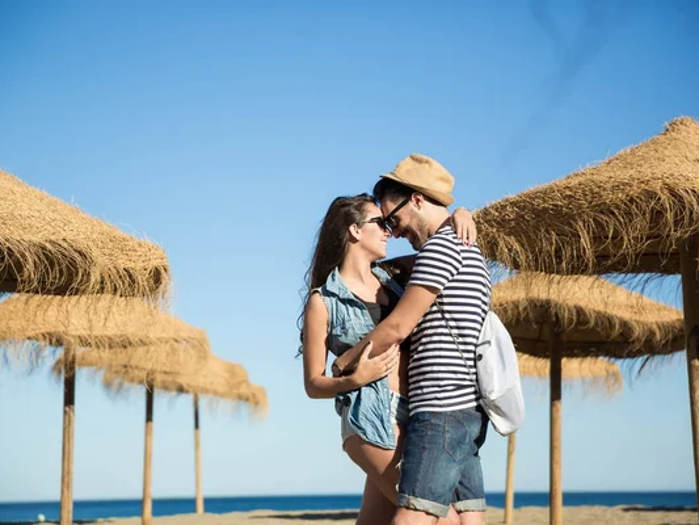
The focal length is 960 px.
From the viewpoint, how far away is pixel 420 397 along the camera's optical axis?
2.69 metres

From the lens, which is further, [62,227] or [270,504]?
[270,504]

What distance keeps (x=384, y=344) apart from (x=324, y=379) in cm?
25

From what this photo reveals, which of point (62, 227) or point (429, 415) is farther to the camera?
point (62, 227)

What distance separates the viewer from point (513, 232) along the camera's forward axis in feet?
21.4

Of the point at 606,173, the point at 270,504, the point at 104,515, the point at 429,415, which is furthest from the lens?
the point at 270,504

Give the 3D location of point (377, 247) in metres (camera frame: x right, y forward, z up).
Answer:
(0.09, 3.03, 0.05)

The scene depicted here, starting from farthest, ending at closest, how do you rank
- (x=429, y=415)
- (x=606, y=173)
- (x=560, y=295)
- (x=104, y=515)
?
(x=104, y=515) > (x=560, y=295) > (x=606, y=173) > (x=429, y=415)

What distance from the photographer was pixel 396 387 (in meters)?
2.80

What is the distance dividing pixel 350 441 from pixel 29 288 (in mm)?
4454

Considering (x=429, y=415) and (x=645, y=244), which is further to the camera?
(x=645, y=244)

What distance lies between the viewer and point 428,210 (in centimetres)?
292

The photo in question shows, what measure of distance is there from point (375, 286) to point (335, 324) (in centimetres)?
22

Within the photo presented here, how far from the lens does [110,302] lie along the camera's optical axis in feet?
23.7

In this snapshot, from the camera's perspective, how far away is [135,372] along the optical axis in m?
16.1

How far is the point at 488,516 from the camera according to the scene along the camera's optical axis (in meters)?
17.0

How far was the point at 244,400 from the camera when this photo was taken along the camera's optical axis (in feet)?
65.3

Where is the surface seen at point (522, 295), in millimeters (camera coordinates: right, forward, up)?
(1764, 9736, -341)

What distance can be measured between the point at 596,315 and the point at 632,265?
3.13 m

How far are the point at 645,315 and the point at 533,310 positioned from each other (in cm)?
135

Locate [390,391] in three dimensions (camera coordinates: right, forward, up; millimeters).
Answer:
(118, 2777, -375)

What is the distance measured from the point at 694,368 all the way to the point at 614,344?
5.59 metres

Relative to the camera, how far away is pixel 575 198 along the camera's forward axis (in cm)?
613
